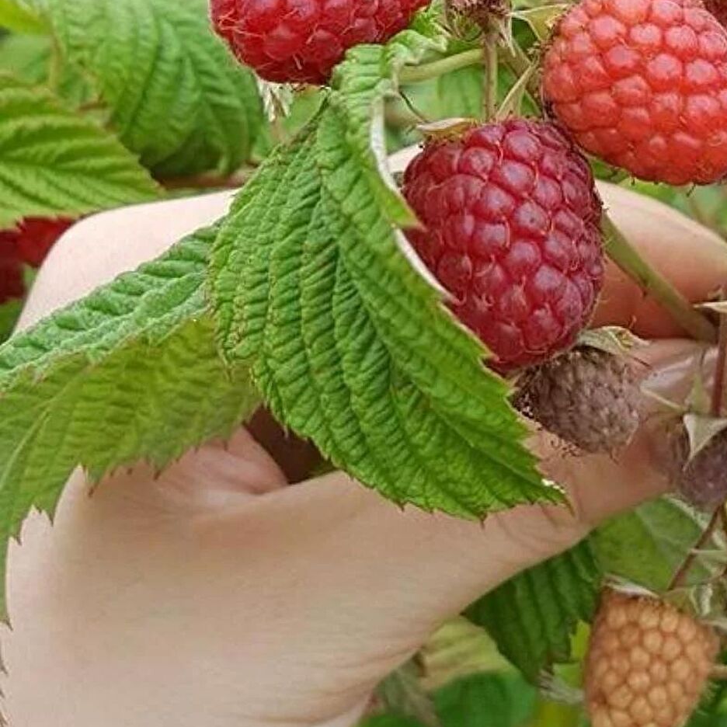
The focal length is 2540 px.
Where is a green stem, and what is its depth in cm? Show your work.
Location: (655, 283)
Opposite edges: (602, 222), (712, 342)
Apparent span = √((712 − 602)² + (342 − 222)²) = 163 px
Physical span ≈ 1.8 cm
Depth = focal length × physical span ÷ apparent span = 2540 × 1.8 ÷ 163 = 28.0 cm
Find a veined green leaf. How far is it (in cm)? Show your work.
Location: (363, 317)
Opposite edges: (290, 144), (453, 513)
Apparent span = √((453 − 290)² + (513 − 144)²) = 403 px
Physical span ≈ 3.7 cm
Depth = focal length × physical span ÷ apparent span = 2540 × 3.7 ÷ 403 = 23.3 cm
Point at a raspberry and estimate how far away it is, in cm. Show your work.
Location: (510, 235)
Opposite edges: (477, 129), (551, 355)
Apparent span = √((551 − 477)² + (355 − 129)²) = 238 px
Physical span ≈ 2.2 cm
Depth = focal length × physical span ÷ apparent span = 2540 × 2.2 ÷ 238 = 23.5 cm
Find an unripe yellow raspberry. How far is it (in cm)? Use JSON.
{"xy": [644, 669], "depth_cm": 29.9}
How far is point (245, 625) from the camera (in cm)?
31.2
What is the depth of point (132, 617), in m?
0.31
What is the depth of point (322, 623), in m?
0.31
